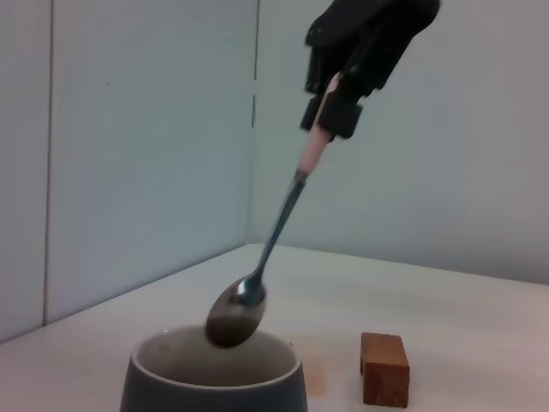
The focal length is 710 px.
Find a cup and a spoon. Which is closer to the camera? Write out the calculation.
Cup: pixel (262, 392), depth ≈ 29.2 cm
Spoon: pixel (232, 332), depth ≈ 35.4 cm
Depths: 29.2 < 35.4
Answer: cup
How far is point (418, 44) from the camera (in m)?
0.889
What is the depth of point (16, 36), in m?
0.559
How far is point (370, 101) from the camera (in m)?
0.915
